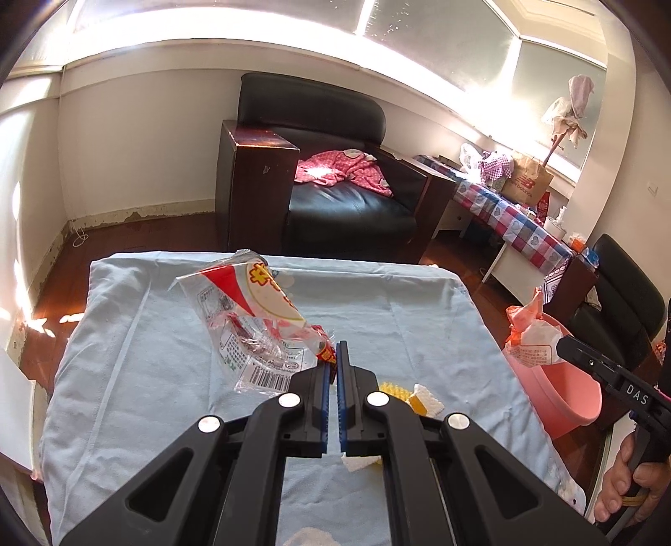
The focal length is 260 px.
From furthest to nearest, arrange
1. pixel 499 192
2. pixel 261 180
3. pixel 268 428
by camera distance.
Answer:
pixel 499 192 → pixel 261 180 → pixel 268 428

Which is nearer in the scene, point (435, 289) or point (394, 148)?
point (435, 289)

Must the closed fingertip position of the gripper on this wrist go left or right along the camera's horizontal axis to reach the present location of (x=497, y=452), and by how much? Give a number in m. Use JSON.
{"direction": "right", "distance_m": 0.045}

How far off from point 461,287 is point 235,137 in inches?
28.93

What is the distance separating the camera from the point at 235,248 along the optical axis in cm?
77.4

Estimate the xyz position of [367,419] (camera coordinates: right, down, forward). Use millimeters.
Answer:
(11, 42, 73)

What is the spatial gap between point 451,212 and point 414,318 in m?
1.71

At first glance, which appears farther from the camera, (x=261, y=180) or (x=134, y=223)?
(x=134, y=223)

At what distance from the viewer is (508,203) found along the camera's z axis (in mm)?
1305

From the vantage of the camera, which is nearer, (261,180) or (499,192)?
(261,180)

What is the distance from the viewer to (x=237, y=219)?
0.71m

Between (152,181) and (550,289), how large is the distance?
2.20 m

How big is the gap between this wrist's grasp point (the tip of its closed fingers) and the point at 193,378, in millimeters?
143

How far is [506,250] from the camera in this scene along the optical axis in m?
1.32

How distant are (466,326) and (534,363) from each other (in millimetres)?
154

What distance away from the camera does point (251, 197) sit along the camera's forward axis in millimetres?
685

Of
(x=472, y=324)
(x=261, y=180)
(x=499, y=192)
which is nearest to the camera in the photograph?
(x=472, y=324)

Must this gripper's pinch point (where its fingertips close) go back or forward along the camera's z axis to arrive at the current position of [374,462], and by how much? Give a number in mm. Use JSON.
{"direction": "forward", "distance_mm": 41}

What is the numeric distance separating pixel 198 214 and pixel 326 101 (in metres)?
0.93

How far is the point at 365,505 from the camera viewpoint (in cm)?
14.3

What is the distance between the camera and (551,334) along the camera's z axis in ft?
0.54

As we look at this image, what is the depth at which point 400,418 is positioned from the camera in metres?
0.07

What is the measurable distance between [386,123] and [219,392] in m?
1.73

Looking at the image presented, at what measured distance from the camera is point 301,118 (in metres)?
1.04

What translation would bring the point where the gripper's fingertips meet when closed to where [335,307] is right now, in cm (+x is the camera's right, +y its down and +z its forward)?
(0.2, -0.9, 17.1)

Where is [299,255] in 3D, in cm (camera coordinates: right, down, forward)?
(-12.1, -10.2, 89.5)

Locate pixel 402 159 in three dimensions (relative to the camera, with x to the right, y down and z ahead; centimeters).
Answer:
(31.4, -57.2, 104.8)
